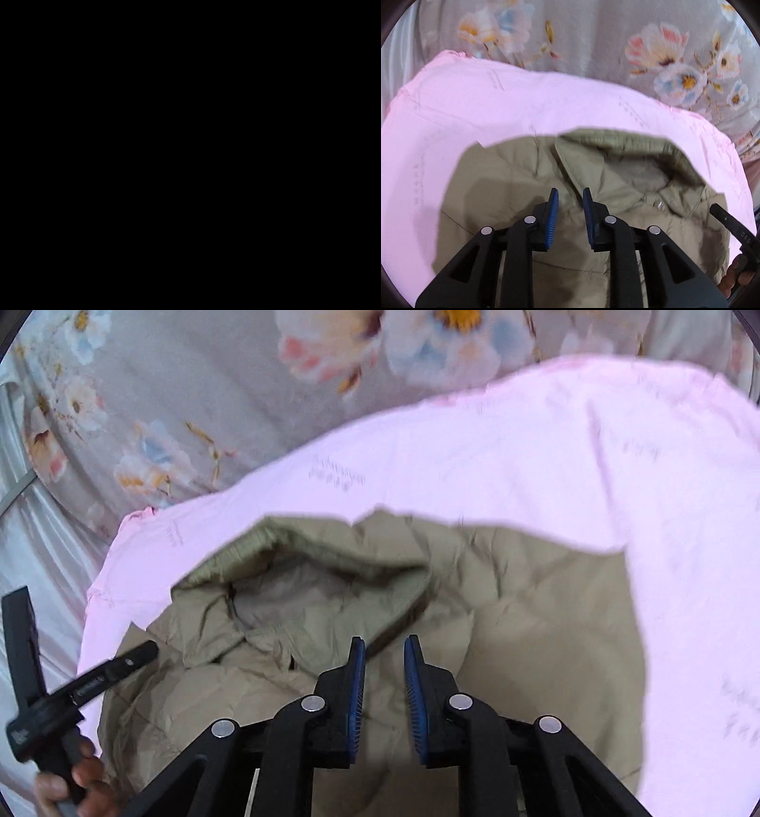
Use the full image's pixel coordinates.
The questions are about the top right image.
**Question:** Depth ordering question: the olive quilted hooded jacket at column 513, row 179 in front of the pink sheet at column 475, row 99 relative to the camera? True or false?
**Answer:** True.

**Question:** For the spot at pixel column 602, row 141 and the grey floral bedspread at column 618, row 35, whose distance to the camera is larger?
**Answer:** Farther: the grey floral bedspread at column 618, row 35

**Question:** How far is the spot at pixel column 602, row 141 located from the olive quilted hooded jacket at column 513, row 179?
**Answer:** Straight line: 102 mm.

